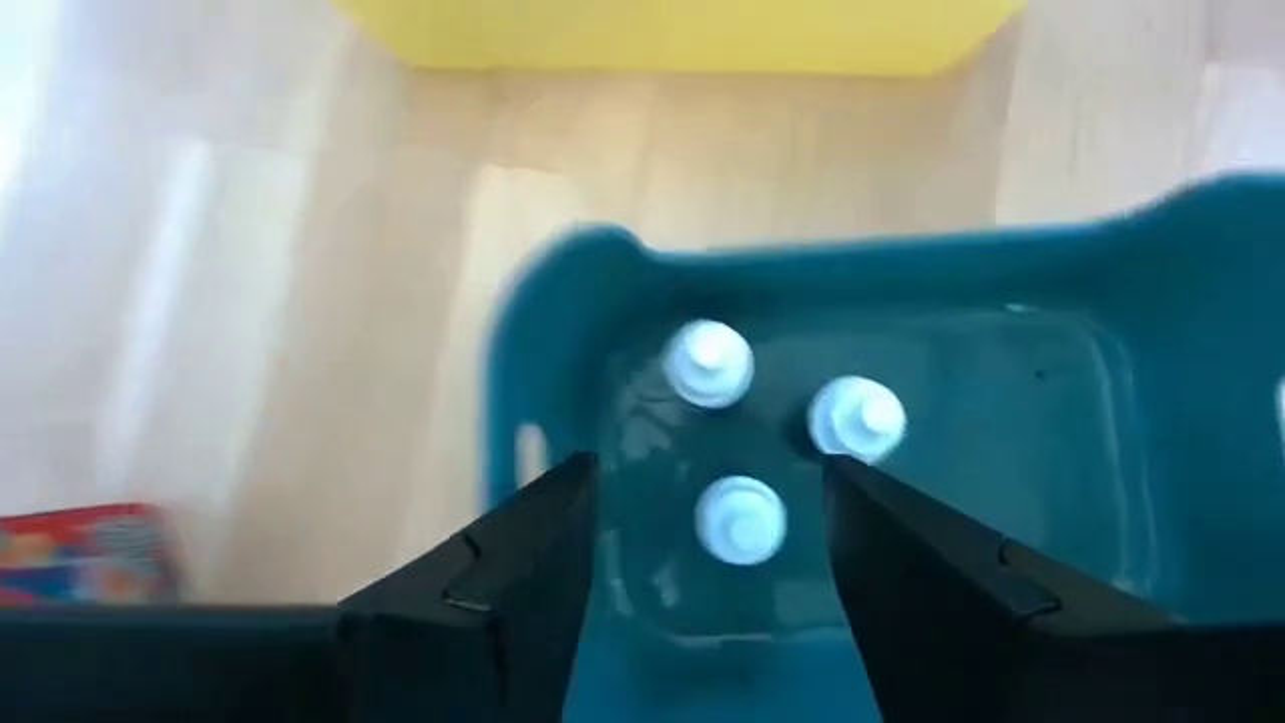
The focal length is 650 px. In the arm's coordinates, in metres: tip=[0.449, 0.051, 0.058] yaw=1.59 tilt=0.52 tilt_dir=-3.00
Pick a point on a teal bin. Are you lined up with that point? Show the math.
Teal bin: at (1073, 344)
Going straight down, the gripper lands at: (706, 480)
Gap right in the picture ≈ 0.094 m
Gap up in the picture ≈ 0.033 m
Picture right, in the arm's axes = (cos(yaw), sin(yaw)) = (cos(1.59), sin(1.59)) = (-0.019, 1.000)
Picture up, in the arm's axes = (-sin(yaw), cos(yaw)) = (-1.000, -0.019)
Move = gap right × picture right + gap up × picture up = 0.094 × (-0.019, 1.000) + 0.033 × (-1.000, -0.019) = (-0.035, 0.093) m
Target = tip + move = (0.449, 0.051) + (-0.035, 0.093) = (0.414, 0.144) m
Distance to move = √((-0.035)² + 0.093²) = 0.099 m
Lined up (within 0.02 m)? 0.099 ≥ 0.02, so no
